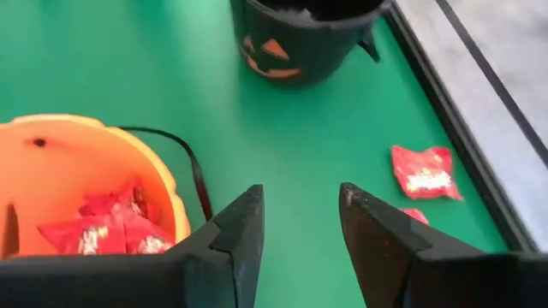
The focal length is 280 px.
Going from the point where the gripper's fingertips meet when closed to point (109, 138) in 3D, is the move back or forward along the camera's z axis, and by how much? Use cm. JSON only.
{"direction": "forward", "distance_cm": 9.3}

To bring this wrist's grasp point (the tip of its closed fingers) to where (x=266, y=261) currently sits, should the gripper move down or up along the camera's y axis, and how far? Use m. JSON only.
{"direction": "down", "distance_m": 0.097}

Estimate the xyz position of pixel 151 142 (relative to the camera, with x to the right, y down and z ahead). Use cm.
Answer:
(-14.5, -1.4, 33.2)

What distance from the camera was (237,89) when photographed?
14.59 inches

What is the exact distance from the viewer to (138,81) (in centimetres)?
35.8

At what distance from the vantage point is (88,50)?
367mm

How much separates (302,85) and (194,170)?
0.18m

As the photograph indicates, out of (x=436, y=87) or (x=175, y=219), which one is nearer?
(x=175, y=219)

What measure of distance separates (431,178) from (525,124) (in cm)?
161.5

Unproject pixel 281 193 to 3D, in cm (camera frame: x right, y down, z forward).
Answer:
(0.9, 4.7, 32.7)

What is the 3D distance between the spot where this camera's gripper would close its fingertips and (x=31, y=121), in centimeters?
20.3

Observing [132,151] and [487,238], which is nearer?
[132,151]

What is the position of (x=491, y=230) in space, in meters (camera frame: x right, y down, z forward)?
(0.267, 0.094, 0.338)

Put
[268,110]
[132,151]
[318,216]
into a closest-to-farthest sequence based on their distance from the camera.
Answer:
[132,151]
[318,216]
[268,110]

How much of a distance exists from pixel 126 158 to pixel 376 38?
0.39m

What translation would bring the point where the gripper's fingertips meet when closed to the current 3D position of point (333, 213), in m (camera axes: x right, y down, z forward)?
(0.060, 0.051, 0.216)

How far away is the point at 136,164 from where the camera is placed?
9.43 inches

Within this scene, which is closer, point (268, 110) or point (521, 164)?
point (268, 110)

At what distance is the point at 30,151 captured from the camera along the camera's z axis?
0.21 m

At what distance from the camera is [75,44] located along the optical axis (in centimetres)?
36.8

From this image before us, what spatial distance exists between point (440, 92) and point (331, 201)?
0.23 m

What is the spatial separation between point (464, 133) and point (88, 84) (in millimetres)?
494

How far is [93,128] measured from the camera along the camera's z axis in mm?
197

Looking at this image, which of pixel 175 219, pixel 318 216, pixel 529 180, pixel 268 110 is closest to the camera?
pixel 175 219

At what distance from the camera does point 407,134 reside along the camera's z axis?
374 mm

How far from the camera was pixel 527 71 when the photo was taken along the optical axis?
160.3cm

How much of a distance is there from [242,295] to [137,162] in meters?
0.19
